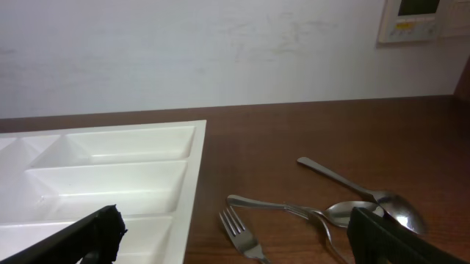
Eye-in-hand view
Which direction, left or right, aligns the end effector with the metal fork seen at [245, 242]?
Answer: Right
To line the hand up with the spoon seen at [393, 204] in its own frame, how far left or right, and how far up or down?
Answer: Right 21.2 cm; down 14.6 cm
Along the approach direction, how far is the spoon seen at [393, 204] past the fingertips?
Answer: 17.3 cm
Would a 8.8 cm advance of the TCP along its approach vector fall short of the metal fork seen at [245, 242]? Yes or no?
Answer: Yes
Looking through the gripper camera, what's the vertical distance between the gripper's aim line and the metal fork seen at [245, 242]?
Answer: Down 16.0 cm
